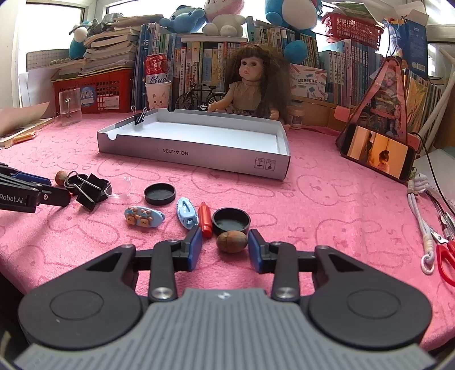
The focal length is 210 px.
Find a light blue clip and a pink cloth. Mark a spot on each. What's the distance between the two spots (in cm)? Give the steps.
Light blue clip: pixel (187, 213), depth: about 18.2 cm
Pink cloth: pixel (330, 201), depth: about 24.6 cm
Gap across the image: about 16.8 cm
Depth gap = 24.6 - 18.2 = 6.4 cm
Total distance = sqrt(gap across the image^2 + depth gap^2) = sqrt(16.8^2 + 6.4^2) = 18.0 cm
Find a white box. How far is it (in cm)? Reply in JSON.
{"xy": [221, 150], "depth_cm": 27.3}
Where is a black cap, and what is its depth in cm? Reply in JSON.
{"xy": [158, 194], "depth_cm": 22.2}
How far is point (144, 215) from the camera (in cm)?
17.3
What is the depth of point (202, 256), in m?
0.16
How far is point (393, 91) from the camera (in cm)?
31.9
